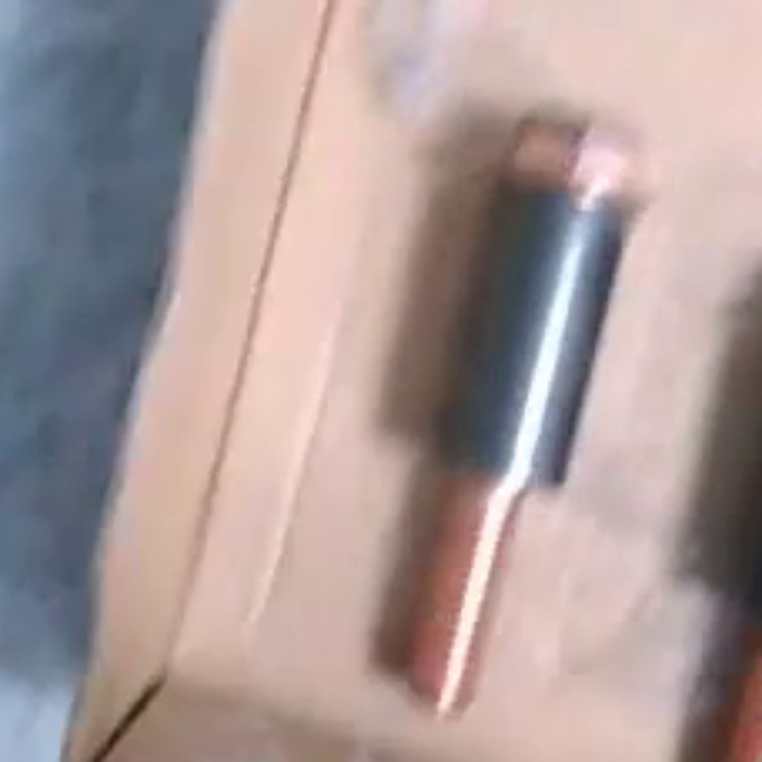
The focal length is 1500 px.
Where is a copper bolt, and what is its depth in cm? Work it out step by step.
Pixel: (479, 509)
Edges: (430, 704), (487, 477)
Apparent size = √((487 − 430)² + (704 − 477)²) = 234 px
Actual size ≈ 3.1 cm
Depth = focal length × actual size ÷ apparent size = 1500 × 3.1 ÷ 234 = 19.9 cm
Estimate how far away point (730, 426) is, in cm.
19.6
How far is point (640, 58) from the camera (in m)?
0.19
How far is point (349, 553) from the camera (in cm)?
19.8
